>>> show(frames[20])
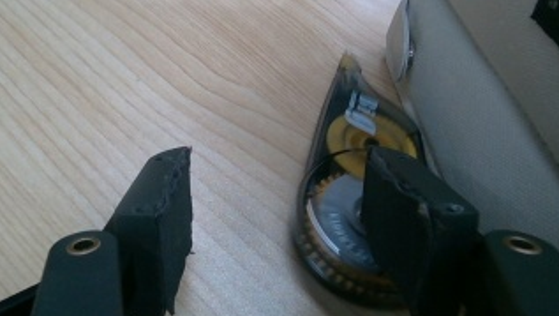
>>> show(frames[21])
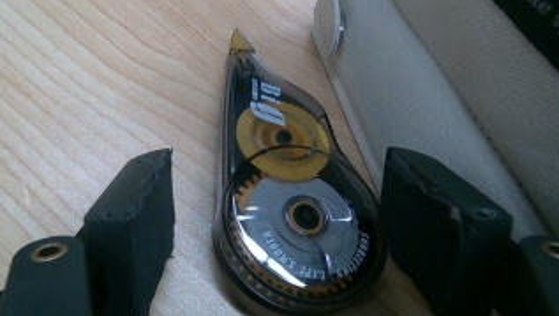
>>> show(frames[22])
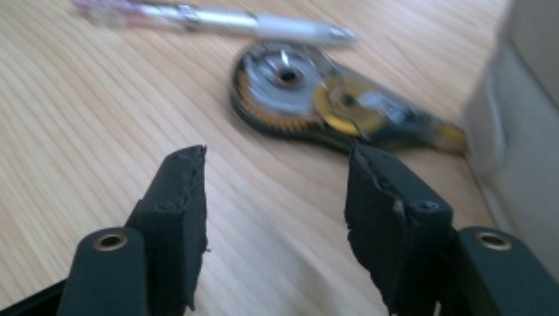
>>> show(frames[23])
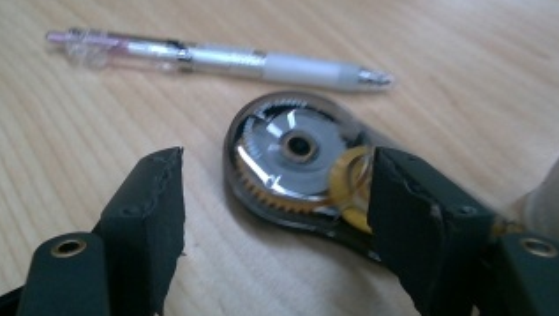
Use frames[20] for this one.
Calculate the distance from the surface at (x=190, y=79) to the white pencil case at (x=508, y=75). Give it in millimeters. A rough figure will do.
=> About 110 millimetres.
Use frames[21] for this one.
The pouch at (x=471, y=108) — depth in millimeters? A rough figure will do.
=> Estimated at 95 millimetres.
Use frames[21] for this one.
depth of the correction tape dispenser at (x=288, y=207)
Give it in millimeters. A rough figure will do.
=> It's 92 millimetres away.
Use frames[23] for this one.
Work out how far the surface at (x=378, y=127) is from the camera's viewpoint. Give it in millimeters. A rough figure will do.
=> Close to 153 millimetres.
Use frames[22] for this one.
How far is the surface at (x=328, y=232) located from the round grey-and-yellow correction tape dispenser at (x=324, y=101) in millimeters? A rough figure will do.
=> Roughly 55 millimetres in a straight line.
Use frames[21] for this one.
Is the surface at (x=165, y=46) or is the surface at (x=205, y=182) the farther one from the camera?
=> The surface at (x=165, y=46), I'd say.
